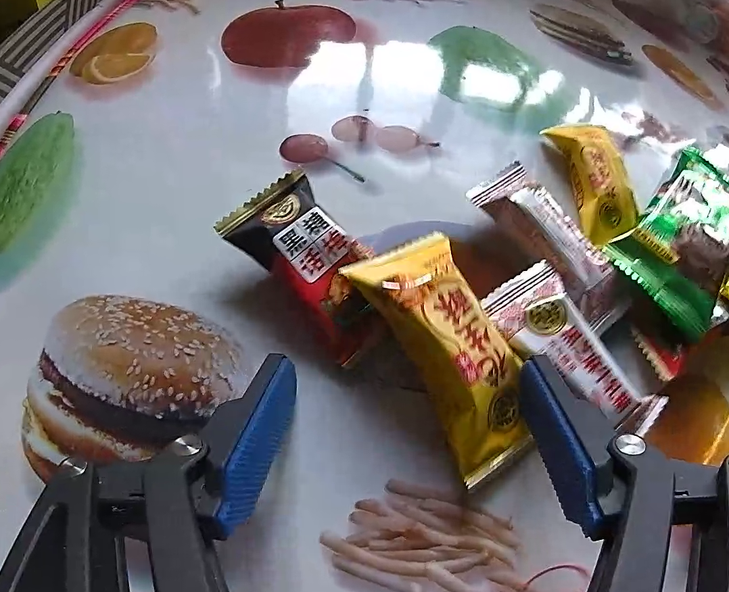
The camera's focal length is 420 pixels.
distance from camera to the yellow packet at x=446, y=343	4.4 inches
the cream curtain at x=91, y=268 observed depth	no cream curtain in this image
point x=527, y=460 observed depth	4.7 inches
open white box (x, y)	no open white box visible
